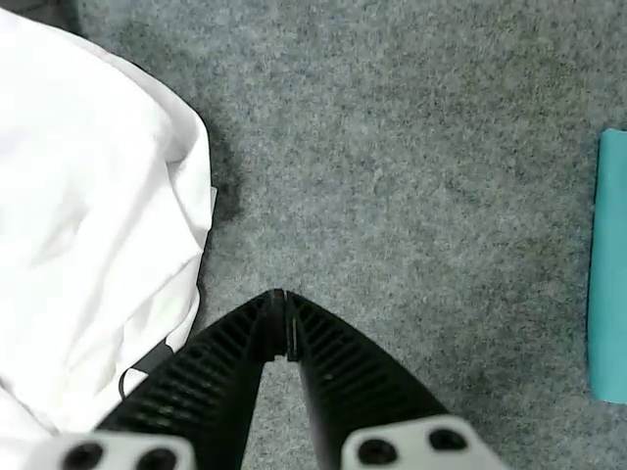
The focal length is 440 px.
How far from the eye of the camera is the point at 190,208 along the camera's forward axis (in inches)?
8.06

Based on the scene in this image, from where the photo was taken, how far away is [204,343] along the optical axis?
106 millimetres

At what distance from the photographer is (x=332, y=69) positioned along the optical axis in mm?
218

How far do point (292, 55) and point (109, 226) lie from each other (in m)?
0.117

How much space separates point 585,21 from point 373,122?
11.0 cm

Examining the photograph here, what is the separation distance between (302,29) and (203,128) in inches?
2.64

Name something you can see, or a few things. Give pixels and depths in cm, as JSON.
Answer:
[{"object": "crumpled white shirt", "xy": [88, 214], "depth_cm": 20.3}]

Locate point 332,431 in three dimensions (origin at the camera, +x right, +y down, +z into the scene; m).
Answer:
(0.006, 0.036, 0.080)

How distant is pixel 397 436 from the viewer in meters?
0.075

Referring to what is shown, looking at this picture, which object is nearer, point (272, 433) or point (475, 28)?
point (475, 28)

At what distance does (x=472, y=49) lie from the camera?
0.707 feet

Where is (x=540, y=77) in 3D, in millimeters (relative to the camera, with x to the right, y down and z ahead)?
(116, -74, 218)

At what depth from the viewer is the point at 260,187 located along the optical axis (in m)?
0.230

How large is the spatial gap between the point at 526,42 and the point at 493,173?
0.063m

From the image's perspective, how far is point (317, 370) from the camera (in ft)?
0.316

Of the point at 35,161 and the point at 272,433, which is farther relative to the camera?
the point at 272,433

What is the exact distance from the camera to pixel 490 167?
0.228 metres
